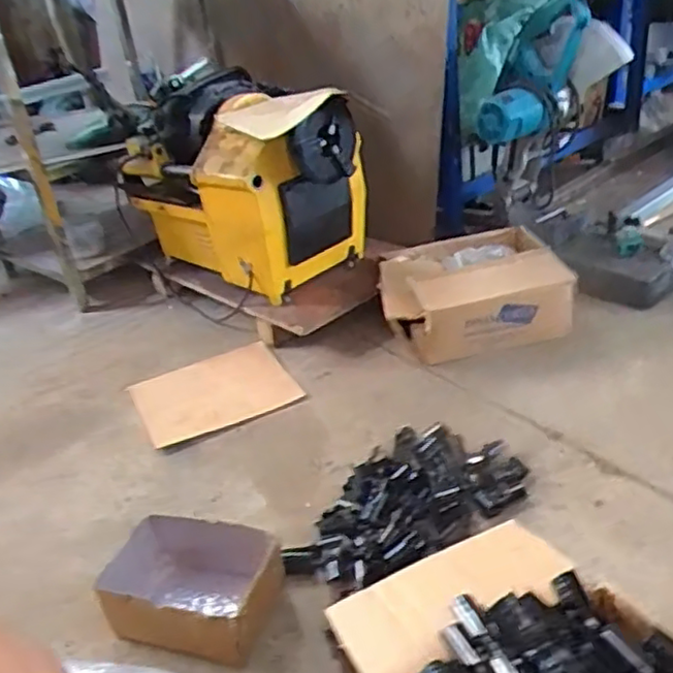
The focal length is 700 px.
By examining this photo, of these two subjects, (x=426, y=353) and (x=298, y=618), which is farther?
(x=426, y=353)

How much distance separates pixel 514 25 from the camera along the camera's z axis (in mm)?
1780

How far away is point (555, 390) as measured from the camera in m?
1.284

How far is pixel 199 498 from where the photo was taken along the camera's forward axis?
115.8 centimetres

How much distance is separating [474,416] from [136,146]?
1.104 meters

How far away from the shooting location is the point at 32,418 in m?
1.466

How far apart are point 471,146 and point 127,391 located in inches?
44.19

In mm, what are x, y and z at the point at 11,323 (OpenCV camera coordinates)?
(-906, -36, 1949)

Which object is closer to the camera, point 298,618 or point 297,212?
point 298,618

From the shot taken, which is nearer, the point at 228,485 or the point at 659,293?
the point at 228,485

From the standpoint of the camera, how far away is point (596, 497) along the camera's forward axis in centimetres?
105.5

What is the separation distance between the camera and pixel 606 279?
58.78 inches

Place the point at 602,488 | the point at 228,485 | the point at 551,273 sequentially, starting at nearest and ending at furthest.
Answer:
1. the point at 602,488
2. the point at 228,485
3. the point at 551,273

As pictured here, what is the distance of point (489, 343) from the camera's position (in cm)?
140.7

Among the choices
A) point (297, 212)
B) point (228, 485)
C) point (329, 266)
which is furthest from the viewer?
point (329, 266)

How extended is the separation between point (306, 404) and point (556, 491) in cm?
49.8

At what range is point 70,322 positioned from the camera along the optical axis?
189.9 cm

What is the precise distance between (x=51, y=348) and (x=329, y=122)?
0.966m

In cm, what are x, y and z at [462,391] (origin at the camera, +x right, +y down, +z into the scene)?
(23.3, 10.2, 128.6)

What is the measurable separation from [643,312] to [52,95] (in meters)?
2.225

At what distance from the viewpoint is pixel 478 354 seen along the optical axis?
4.657 ft

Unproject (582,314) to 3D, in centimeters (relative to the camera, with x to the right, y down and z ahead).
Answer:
(51.8, -4.7, 146.9)

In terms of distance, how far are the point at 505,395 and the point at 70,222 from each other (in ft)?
4.696
